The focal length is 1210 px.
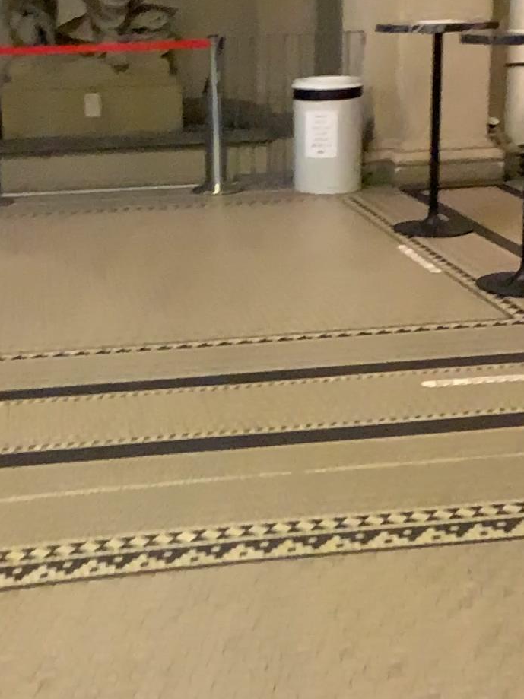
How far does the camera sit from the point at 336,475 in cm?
346

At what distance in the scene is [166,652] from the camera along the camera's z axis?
2.57m

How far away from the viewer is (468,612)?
8.97 ft

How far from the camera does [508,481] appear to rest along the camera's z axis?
3.40 m

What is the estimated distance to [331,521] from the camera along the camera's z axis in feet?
10.4

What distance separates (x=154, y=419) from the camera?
153 inches

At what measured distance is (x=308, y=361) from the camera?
4.38m
